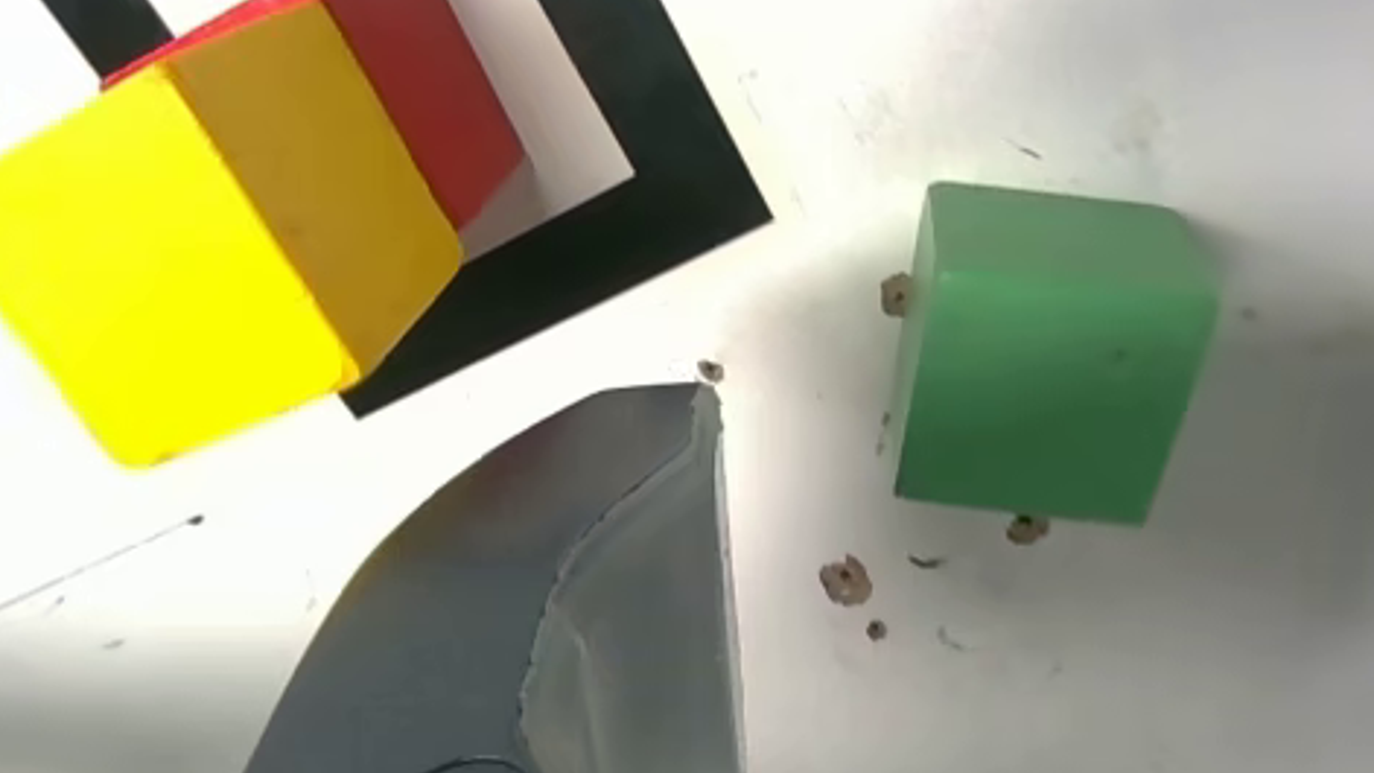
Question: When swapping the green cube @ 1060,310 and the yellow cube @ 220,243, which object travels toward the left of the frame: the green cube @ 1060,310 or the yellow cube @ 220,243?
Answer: the green cube

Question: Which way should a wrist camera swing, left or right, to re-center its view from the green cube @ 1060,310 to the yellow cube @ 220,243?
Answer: left

